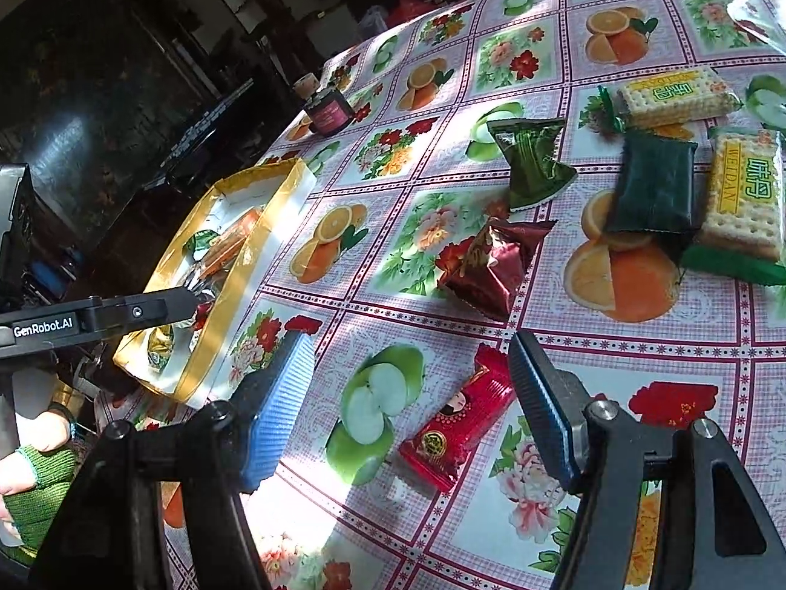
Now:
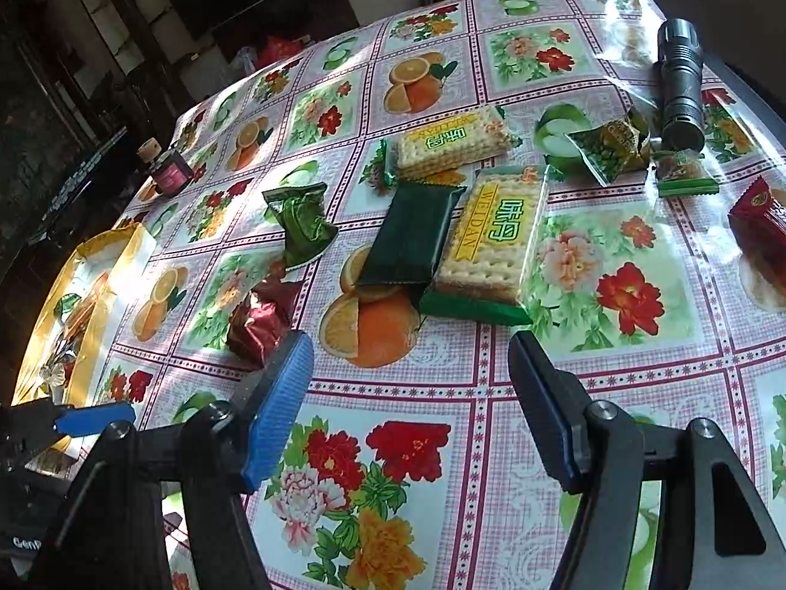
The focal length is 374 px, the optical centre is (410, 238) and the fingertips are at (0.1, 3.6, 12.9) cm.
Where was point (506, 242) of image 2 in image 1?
[762, 200]
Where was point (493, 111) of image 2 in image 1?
[710, 72]
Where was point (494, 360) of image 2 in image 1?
[754, 320]
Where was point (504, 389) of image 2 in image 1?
[765, 350]
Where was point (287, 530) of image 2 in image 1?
[518, 514]
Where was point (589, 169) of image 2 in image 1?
out of view
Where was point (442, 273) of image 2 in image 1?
[709, 224]
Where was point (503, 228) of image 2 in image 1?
[757, 185]
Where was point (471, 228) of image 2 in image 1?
[727, 182]
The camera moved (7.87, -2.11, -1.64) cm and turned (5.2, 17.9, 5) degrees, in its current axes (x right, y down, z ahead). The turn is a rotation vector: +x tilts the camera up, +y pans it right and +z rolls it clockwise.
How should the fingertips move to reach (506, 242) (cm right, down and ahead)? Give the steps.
Same point in image 1: (762, 200)
Lens distortion: too large to triangulate
Depth ≈ 18.9 cm
Right of the camera = (x - centre x) × depth / focal length = (506 - 410) × 18.9 / 374 = 4.9 cm
Down from the camera = (y - centre y) × depth / focal length = (242 - 238) × 18.9 / 374 = 0.2 cm
From the fingertips = (right, down, depth) - fingertips = (4.9, 0.2, 18.9) - (0.1, 3.6, 12.9) = (4.8, -3.4, 6.0) cm
Is that point where the fingertips would close? no
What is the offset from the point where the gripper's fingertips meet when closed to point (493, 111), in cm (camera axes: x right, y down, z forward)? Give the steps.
Same point in image 1: (710, 72)
Lens distortion: too large to triangulate
Depth ≈ 27.8 cm
Right of the camera ≈ 6.6 cm
Down from the camera ≈ -10.0 cm
From the fingertips = (right, down, depth) - fingertips = (6.6, -10.0, 27.8) - (0.1, 3.6, 12.9) = (6.5, -13.6, 14.9) cm
Is that point where the fingertips would close? no
